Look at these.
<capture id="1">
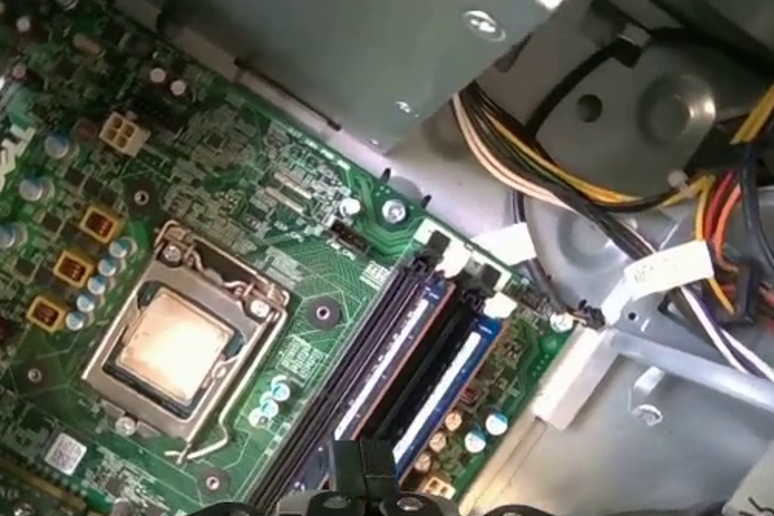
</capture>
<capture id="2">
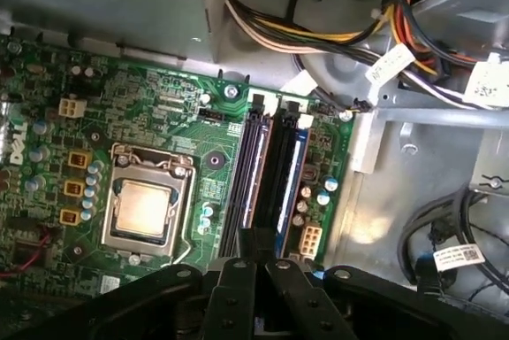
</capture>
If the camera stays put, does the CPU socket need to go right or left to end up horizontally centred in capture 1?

right

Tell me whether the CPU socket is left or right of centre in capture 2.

left

